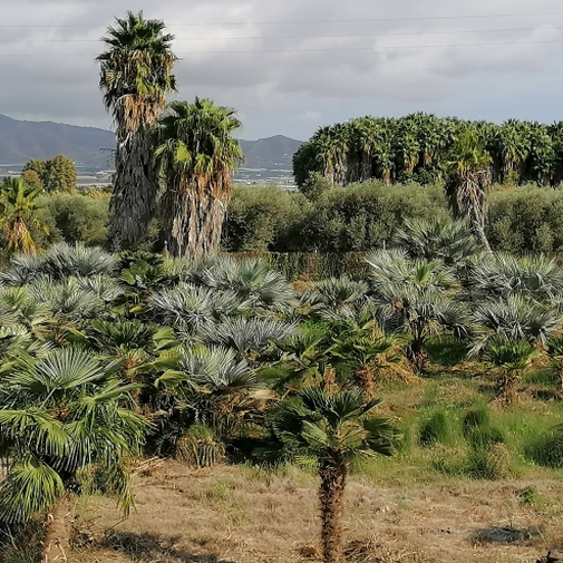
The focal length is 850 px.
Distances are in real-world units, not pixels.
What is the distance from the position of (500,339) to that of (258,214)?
80.4 feet

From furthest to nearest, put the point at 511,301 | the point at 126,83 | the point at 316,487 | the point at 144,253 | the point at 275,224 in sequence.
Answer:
the point at 275,224, the point at 126,83, the point at 144,253, the point at 511,301, the point at 316,487

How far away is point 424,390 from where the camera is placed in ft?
65.2

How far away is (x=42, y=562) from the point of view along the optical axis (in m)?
9.14

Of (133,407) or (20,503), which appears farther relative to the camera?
(133,407)

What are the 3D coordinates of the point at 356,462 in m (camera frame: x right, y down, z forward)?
(1.28, 3.06, 14.55)

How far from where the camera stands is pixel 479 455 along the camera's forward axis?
14.4 metres

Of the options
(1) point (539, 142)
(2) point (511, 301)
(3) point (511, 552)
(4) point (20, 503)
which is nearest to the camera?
(4) point (20, 503)

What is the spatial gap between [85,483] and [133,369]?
3583mm

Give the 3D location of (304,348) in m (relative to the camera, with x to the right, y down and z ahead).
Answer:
(0.46, 1.30, 16.63)

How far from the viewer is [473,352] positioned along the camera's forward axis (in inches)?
801

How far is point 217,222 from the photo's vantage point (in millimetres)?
31276

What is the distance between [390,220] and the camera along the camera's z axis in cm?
4165

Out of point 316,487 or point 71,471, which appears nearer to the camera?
point 71,471

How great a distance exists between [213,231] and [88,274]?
23.8 ft

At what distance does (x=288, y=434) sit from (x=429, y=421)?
7.45 m

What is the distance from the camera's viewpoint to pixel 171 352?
1558cm

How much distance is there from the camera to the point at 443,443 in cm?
1553

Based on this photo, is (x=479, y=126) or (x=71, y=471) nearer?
(x=71, y=471)

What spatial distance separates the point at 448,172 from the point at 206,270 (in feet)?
42.5

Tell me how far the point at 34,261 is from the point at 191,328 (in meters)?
8.03

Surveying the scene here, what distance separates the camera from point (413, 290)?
22387 mm

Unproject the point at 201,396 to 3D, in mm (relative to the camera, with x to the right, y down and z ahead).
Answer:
(-1450, 2076, 15613)
